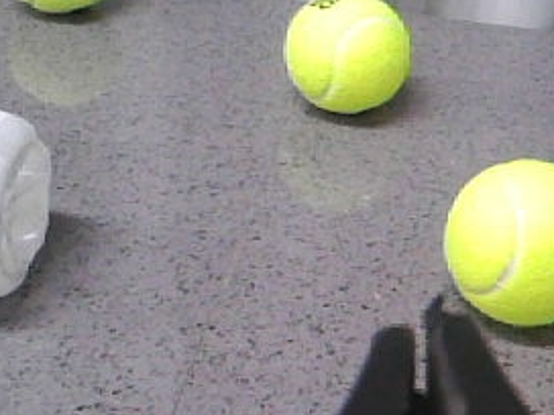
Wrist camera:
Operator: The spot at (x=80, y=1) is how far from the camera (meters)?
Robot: 0.620m
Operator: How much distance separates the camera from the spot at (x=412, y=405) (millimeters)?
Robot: 94mm
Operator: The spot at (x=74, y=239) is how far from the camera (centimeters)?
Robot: 44.7cm
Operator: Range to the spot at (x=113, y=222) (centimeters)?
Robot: 45.8cm
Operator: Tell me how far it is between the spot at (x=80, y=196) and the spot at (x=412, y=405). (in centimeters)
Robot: 39.3cm
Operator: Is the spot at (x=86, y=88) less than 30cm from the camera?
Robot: nope
